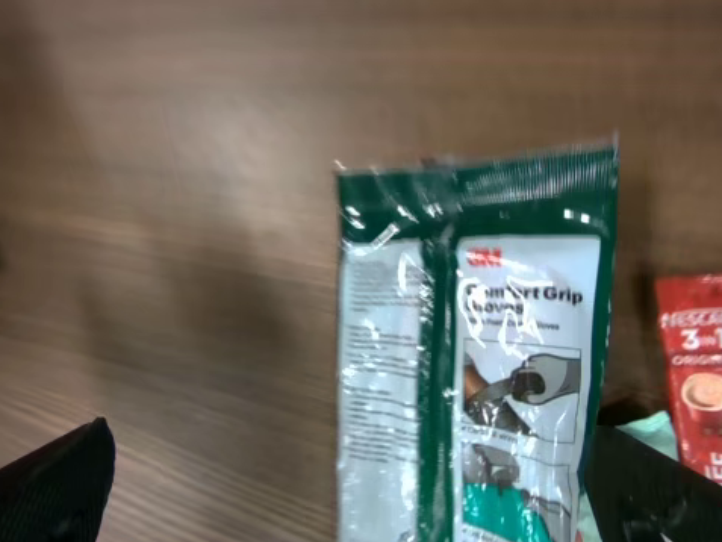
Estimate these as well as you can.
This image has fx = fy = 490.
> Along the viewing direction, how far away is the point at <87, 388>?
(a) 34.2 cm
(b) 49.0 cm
a
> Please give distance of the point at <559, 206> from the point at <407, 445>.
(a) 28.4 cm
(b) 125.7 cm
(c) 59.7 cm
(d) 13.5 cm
d
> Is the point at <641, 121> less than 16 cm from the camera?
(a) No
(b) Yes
a
